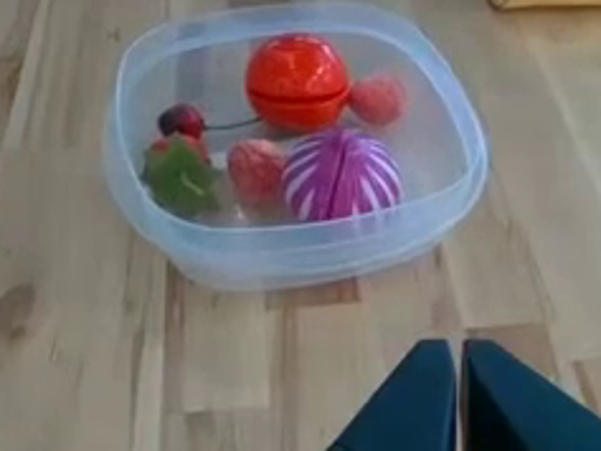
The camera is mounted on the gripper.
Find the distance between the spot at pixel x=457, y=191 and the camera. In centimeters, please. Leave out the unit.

38.1

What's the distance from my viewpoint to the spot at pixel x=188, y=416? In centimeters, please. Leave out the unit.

33.4

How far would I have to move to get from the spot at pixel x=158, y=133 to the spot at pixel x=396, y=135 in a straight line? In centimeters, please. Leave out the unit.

12.7

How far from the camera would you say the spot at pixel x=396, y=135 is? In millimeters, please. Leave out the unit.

449

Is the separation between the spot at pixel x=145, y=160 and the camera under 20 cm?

no

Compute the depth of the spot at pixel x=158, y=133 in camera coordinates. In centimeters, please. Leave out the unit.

44.7

